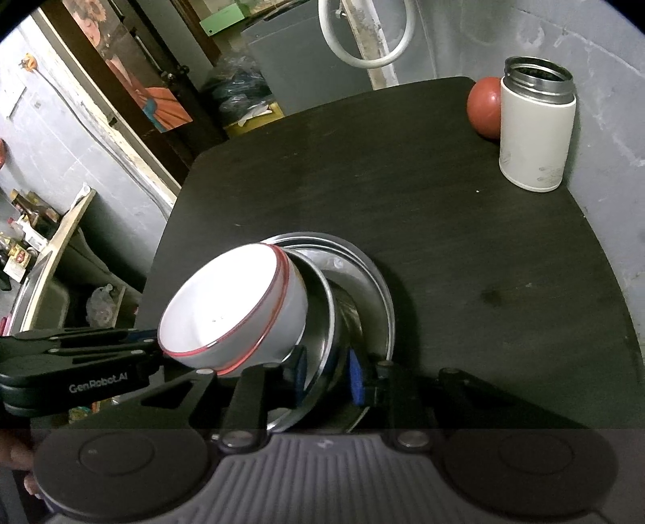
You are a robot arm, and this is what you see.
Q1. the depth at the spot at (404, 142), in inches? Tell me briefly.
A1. The z-distance from the camera to the spot at (404, 142) is 13.5 in.

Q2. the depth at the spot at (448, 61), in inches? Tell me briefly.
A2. The z-distance from the camera to the spot at (448, 61) is 17.2 in.

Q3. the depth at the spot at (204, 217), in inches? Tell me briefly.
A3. The z-distance from the camera to the spot at (204, 217) is 15.6 in.

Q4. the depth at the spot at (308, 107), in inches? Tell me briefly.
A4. The z-distance from the camera to the spot at (308, 107) is 41.6 in.

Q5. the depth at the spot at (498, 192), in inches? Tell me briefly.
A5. The z-distance from the camera to the spot at (498, 192) is 10.3 in.

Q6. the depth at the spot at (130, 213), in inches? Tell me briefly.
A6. The z-distance from the camera to the spot at (130, 213) is 36.0 in.

